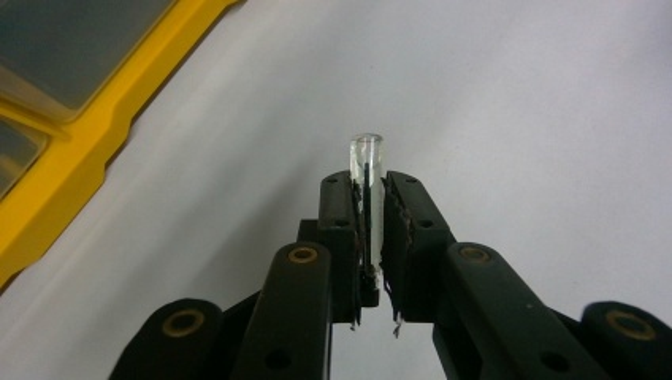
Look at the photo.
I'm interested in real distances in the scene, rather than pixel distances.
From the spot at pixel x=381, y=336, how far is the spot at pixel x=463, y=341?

About 107 mm, straight-line.

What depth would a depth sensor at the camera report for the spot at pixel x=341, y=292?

It's about 81 mm away.

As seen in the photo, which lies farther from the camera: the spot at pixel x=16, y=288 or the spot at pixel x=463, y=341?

It's the spot at pixel x=16, y=288.

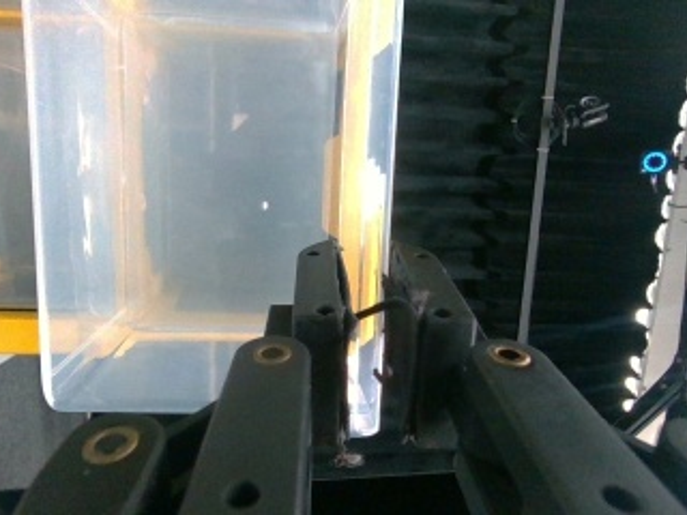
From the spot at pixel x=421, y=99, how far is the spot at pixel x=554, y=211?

About 882 mm, straight-line.

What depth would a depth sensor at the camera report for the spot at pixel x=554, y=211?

It's about 2398 mm away.

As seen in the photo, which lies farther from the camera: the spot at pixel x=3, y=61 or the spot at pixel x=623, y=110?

It's the spot at pixel x=623, y=110.

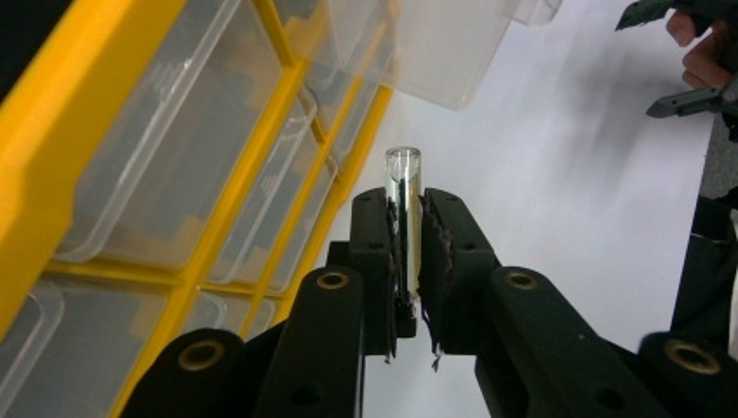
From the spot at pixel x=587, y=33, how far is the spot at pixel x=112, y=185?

About 509 mm, straight-line.

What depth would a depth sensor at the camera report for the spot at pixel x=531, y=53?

It's about 437 mm away.

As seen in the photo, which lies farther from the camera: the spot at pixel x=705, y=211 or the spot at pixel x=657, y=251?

It's the spot at pixel x=705, y=211.

